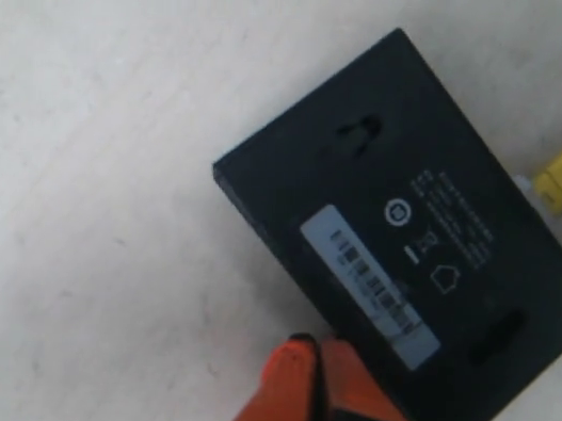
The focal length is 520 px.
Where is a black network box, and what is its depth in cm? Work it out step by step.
Location: (403, 213)
Edges: (305, 99), (520, 391)
Span in pixels = √((520 - 305)² + (391 - 99)²) = 363 px
Actual span ≈ 7.6 cm
Distance = focal length × actual span / span in pixels = 520 × 7.6 / 363 = 10.9 cm
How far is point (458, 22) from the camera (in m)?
0.142
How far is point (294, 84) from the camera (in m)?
0.130
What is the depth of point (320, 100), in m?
0.108
